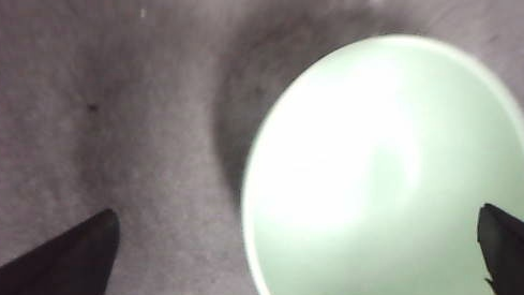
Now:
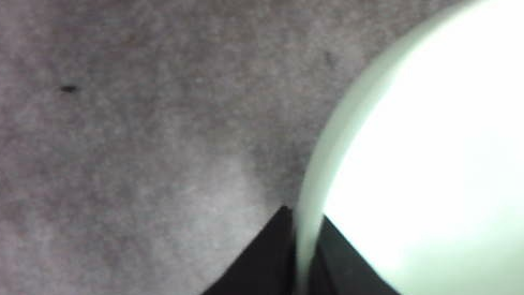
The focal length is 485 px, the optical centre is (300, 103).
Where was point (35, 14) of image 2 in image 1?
[76, 63]
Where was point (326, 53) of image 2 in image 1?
[256, 88]
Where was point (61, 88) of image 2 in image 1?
[88, 107]
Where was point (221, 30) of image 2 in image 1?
[187, 73]
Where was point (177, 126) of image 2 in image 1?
[158, 132]
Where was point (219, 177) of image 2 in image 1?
[185, 168]
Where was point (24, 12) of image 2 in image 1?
[70, 62]
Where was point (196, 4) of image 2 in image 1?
[171, 58]
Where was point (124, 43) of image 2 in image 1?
[127, 80]
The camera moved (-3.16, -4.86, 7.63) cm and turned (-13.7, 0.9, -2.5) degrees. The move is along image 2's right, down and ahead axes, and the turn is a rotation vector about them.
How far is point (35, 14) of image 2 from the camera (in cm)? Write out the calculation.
Match in image 1: (76, 63)
Lens distortion: small
Corrected for the turn = (76, 63) rotated by (13.7, -0.9, 2.5) degrees = (59, -70)
Shift in y = -70 - 14 = -84 px
Pixels from centre = -70 - 103 = -173 px
Depth = (focal length * move down - pixels from centre * move ahead) / shift = (485 * (-4.86) - (-173) * 7.63) / (-84) = (-2357.1 - (-1319.99)) / (-84) = -1037.11 / (-84) = 12.3 cm
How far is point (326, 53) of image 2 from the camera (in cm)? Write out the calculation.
Match in image 1: (256, 88)
Lens distortion: small
Corrected for the turn = (256, 88) rotated by (13.7, -0.9, 2.5) degrees = (250, -34)
Shift in y = -34 - 53 = -87 px
Pixels from centre = -34 - 103 = -137 px
Depth = (focal length * move down - pixels from centre * move ahead) / shift = (485 * (-4.86) - (-137) * 7.63) / (-87) = (-2357.1 - (-1045.31)) / (-87) = -1311.79 / (-87) = 15.1 cm
